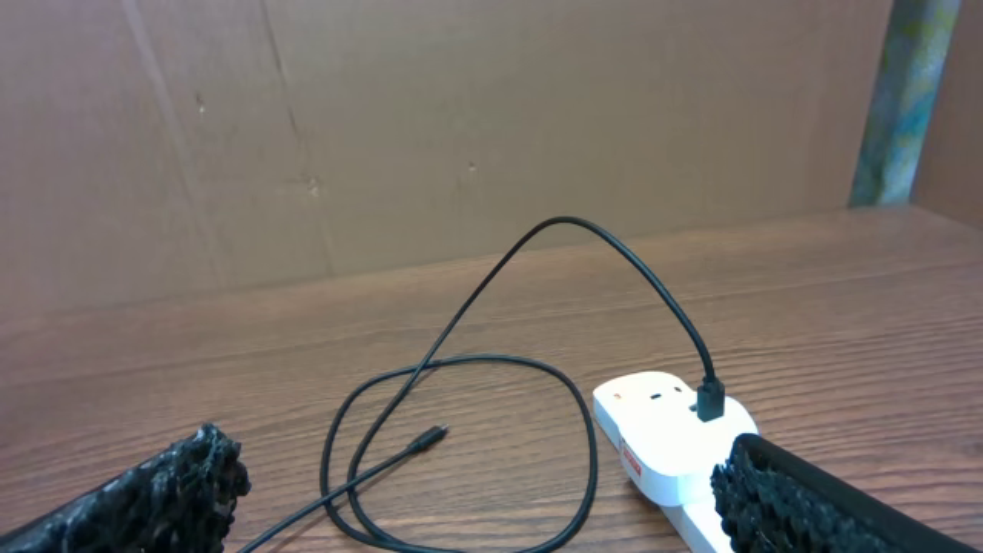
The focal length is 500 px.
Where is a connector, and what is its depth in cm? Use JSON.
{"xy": [711, 389], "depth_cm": 25.6}
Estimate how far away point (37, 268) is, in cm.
62.5
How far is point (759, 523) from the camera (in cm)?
8.4
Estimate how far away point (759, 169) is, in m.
0.60
